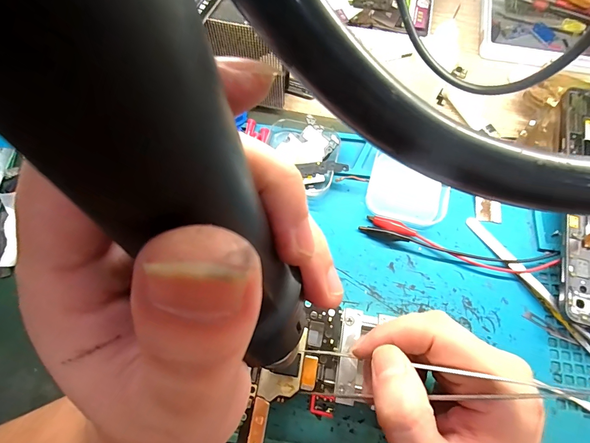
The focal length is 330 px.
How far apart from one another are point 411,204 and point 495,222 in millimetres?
70

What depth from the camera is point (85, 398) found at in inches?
3.14

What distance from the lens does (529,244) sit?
25.9cm

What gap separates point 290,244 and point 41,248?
5.5 cm

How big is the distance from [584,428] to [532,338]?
2.38 inches

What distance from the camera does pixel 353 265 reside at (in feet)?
0.847

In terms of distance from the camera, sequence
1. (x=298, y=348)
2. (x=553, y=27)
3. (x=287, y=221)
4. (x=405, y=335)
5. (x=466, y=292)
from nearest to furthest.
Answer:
(x=287, y=221)
(x=405, y=335)
(x=298, y=348)
(x=466, y=292)
(x=553, y=27)

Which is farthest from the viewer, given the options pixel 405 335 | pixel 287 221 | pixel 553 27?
pixel 553 27

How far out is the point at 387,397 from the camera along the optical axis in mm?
141

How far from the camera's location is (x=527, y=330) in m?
0.240

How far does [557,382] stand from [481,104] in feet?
0.762

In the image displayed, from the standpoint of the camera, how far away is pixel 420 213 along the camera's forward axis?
268 mm

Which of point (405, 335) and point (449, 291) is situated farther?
point (449, 291)

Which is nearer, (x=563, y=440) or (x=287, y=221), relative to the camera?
(x=287, y=221)

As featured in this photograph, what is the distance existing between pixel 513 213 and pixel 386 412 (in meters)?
0.215

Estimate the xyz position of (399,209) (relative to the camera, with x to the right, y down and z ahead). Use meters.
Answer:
(0.085, -0.010, 0.268)

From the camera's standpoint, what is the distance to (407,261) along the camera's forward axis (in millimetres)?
259

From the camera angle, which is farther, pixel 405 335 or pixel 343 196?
pixel 343 196

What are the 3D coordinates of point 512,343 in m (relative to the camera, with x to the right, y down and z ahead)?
(0.158, 0.088, 0.237)

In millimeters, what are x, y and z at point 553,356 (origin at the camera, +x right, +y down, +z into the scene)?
(185, 96, 233)

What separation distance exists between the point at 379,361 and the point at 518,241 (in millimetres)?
180

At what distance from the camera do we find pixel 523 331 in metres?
0.240

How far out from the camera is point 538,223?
0.870 ft
